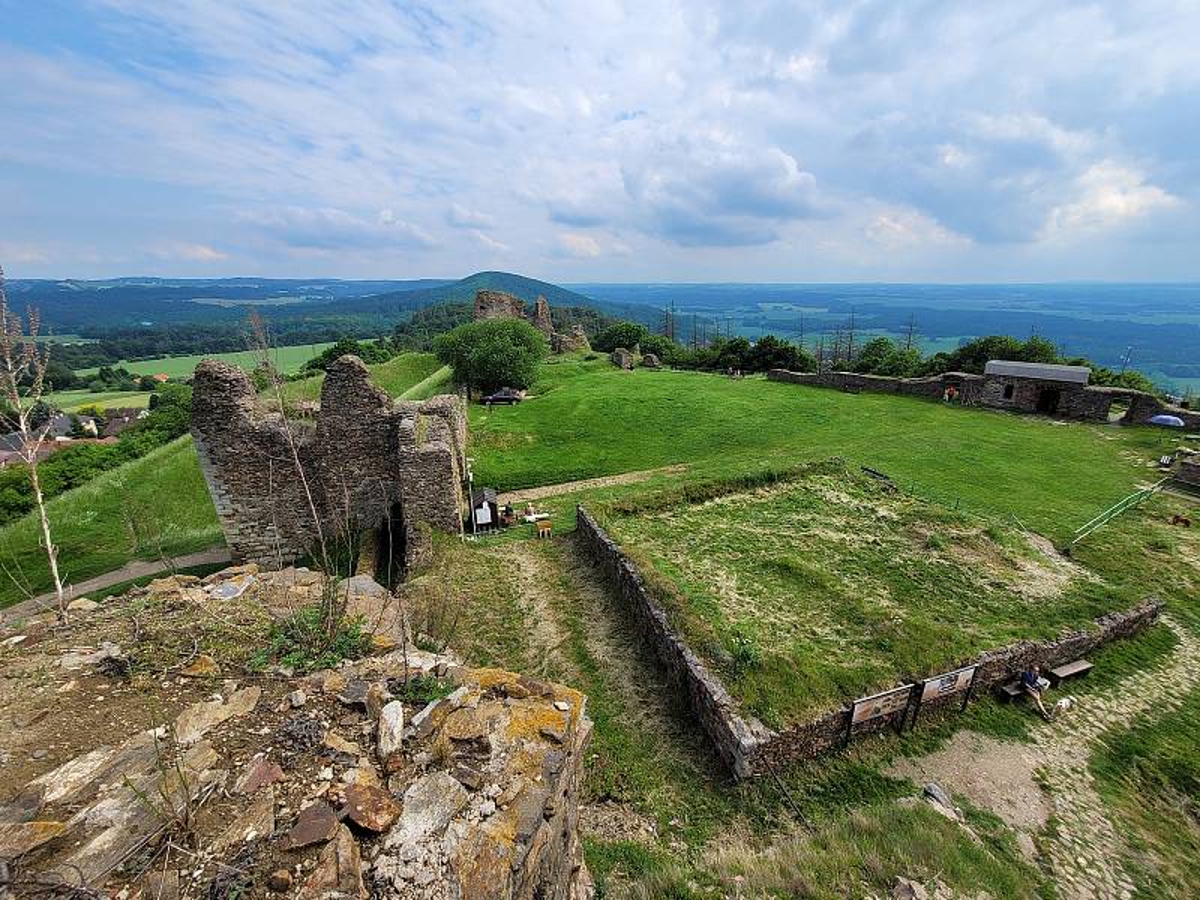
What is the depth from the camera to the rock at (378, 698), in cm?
473.0
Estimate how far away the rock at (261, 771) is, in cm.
378.9
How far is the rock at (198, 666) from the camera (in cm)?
493.0
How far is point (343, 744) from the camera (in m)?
4.21
